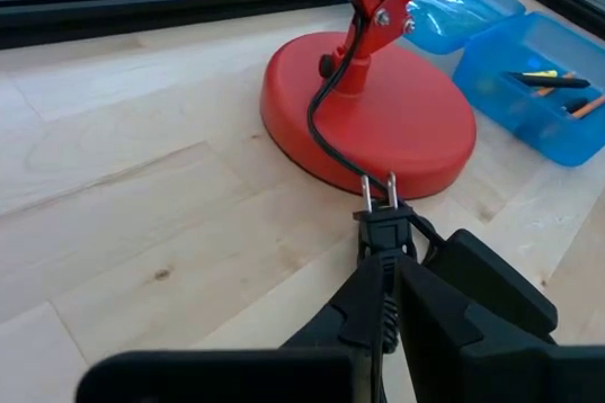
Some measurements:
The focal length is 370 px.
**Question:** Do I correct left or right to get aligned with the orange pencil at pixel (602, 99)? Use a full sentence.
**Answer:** To grasp the orange pencil at pixel (602, 99), the jaws have to slide right.

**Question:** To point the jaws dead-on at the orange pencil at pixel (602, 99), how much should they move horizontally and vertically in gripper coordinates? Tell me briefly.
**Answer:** Go 245 millimeters right and 30 millimeters up.

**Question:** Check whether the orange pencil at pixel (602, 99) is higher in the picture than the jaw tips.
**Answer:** Yes.

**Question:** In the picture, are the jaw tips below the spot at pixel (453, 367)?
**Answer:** No.

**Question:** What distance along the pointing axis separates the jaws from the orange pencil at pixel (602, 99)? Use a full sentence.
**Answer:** Along the tool axis, the orange pencil at pixel (602, 99) sits beyond the tool tip by 288 millimeters.

